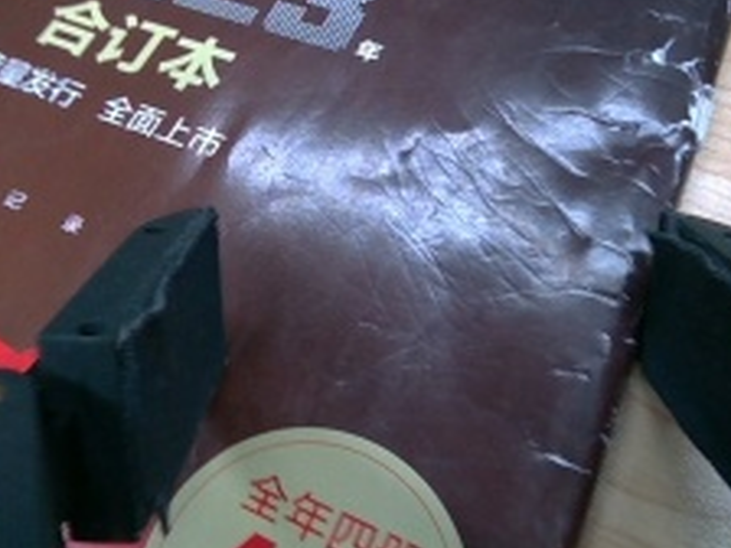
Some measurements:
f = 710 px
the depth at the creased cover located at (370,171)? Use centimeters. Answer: 12.0 cm
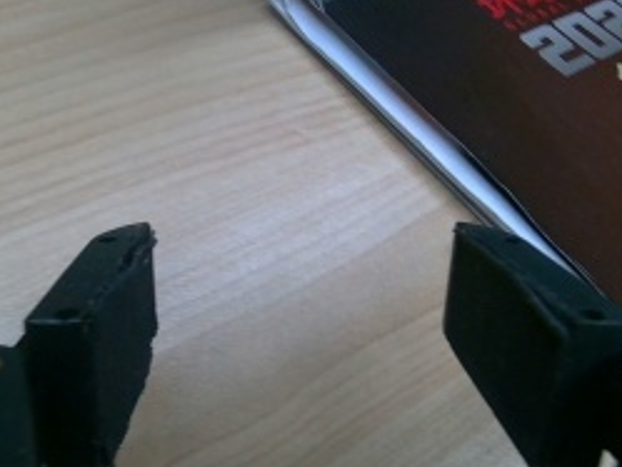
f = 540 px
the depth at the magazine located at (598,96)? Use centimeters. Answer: 19.0 cm
